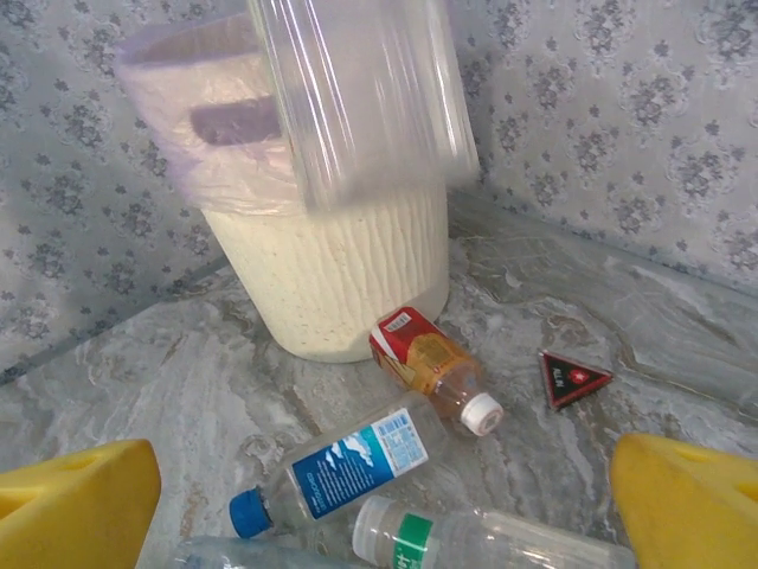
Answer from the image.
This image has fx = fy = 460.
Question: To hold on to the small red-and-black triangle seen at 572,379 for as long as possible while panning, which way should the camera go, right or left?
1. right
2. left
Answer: 1

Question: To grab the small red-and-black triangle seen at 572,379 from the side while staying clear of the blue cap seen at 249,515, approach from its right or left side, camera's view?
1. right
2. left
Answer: 1

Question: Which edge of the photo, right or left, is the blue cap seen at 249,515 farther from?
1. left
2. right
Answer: 2

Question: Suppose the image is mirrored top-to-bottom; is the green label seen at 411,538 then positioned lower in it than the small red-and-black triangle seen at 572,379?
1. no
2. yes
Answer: 1

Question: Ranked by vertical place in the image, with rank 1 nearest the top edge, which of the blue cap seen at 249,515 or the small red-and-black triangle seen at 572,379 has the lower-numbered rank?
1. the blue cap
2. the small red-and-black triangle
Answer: 2

